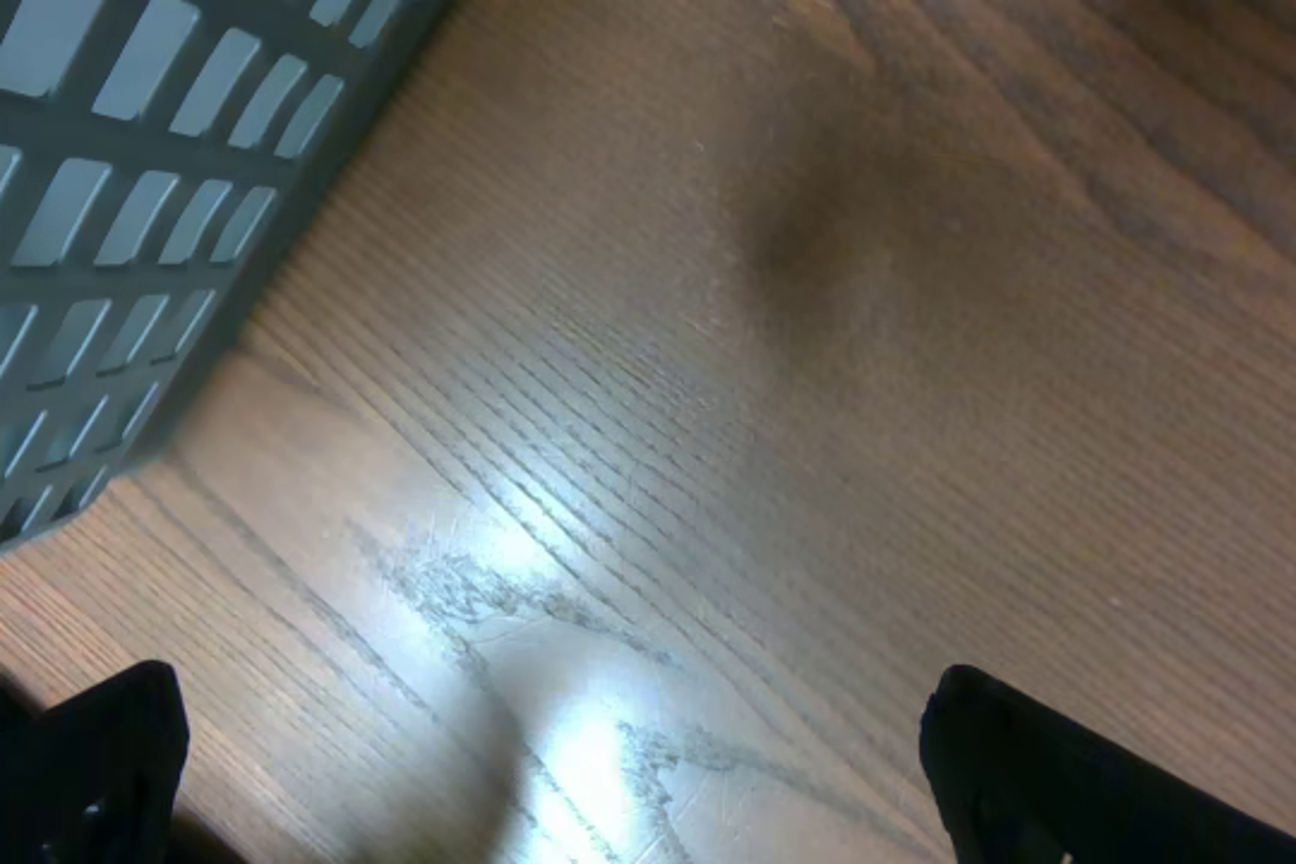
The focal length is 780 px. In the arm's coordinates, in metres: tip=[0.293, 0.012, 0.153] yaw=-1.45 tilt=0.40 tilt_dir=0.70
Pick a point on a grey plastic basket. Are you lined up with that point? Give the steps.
Grey plastic basket: at (42, 267)
Going straight down, the gripper lands at: (661, 474)
Offset right in the image ≈ -0.121 m
Offset up in the image ≈ 0.059 m
Image right, in the arm's axes = (cos(yaw), sin(yaw)) = (cos(-1.45), sin(-1.45)) = (0.121, -0.993)
Image up, in the arm's axes = (-sin(yaw), cos(yaw)) = (0.993, 0.121)
Move = offset right · image right + offset up · image up = -0.121 · (0.121, -0.993) + 0.059 · (0.993, 0.121) = (0.044, 0.127) m
Target = tip + move = (0.293, 0.012) + (0.044, 0.127) = (0.337, 0.139) m
Distance to move = √(0.044² + 0.127²) = 0.134 m
Lined up (within 0.02 m)? 0.134 ≥ 0.02, so no
